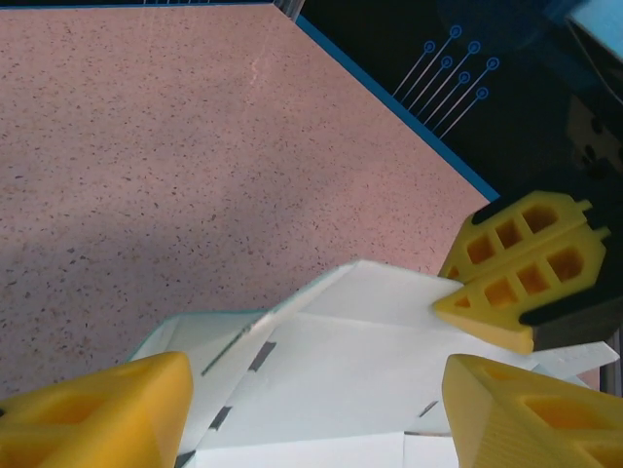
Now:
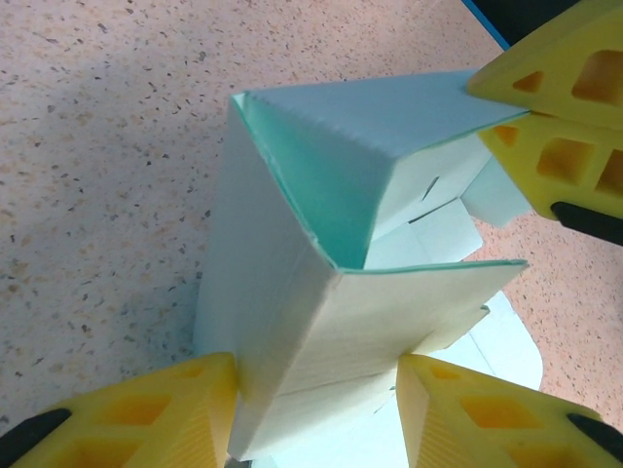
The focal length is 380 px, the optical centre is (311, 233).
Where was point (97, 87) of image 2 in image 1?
[146, 240]
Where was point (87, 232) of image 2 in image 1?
[124, 324]
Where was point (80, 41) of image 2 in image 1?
[142, 214]
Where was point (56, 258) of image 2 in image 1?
[106, 338]
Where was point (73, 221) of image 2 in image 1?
[118, 317]
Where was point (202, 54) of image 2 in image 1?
[214, 216]
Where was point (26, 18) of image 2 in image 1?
[117, 204]
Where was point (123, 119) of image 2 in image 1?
[157, 258]
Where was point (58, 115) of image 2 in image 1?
[122, 257]
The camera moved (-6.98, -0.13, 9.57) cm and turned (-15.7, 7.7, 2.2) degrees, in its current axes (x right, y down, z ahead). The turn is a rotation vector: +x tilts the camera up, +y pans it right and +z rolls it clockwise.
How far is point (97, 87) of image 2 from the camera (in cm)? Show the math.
Match in image 1: (146, 240)
Lens distortion: small
Without the rotation = (146, 240) rotated by (15.7, -7.7, -2.2) degrees = (73, 138)
Disparity in y = 138 - 87 = 51 px
Pixels from centre = 138 - 233 = -95 px
Depth = (focal length * move down - pixels from centre * move ahead) / disparity = (380 * (-0.13) - (-95) * 9.57) / 51 = (-49.4 - (-909.15)) / 51 = 859.75 / 51 = 16.9 cm
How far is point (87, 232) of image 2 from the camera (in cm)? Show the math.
Match in image 1: (124, 324)
Lens distortion: small
Without the rotation = (124, 324) rotated by (15.7, -7.7, -2.2) degrees = (65, 229)
Disparity in x = 65 - 87 = -22 px
Pixels from centre = 65 - 311 = -246 px
Depth = (focal length * move right - pixels from centre * move ahead) / disparity = (380 * (-6.98) - (-246) * 9.57) / (-22) = (-2652.4 - (-2354.22)) / (-22) = -298.18 / (-22) = 13.6 cm
